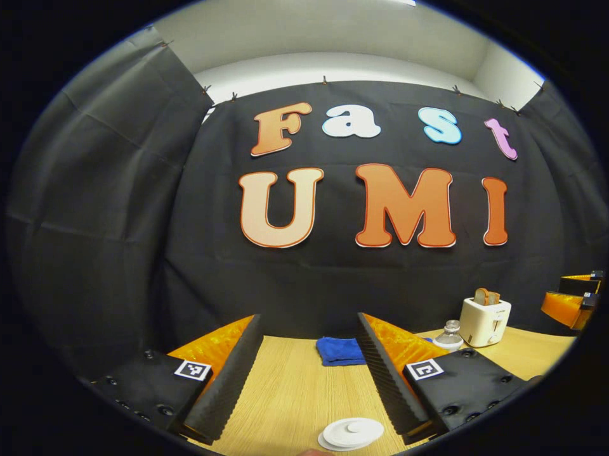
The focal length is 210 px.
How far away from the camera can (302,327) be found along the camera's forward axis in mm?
666

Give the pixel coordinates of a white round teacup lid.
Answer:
(351, 432)

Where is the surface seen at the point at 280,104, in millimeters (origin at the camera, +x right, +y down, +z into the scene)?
(-126, -710, 840)

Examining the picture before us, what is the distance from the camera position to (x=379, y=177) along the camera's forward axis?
0.66 m

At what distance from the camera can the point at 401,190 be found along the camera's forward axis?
64.1 cm

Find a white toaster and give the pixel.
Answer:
(486,320)

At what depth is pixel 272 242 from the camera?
2.274 ft

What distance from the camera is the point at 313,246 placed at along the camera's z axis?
0.67m

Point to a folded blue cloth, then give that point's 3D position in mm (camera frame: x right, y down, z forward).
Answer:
(342, 351), at (113, 422, 499)

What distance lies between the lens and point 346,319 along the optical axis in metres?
0.65

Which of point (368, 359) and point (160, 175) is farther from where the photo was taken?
point (160, 175)

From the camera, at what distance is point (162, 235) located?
2.182 feet

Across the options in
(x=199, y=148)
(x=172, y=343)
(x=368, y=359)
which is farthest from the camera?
(x=199, y=148)

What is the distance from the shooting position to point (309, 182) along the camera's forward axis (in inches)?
27.66

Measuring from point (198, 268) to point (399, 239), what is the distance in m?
0.74

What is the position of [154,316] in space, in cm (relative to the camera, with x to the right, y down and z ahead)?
(-58.5, 38.8, 55.2)

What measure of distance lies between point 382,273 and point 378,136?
0.60m

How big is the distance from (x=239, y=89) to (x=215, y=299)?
52.81 inches

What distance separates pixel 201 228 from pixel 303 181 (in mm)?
448

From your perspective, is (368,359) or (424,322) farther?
(424,322)
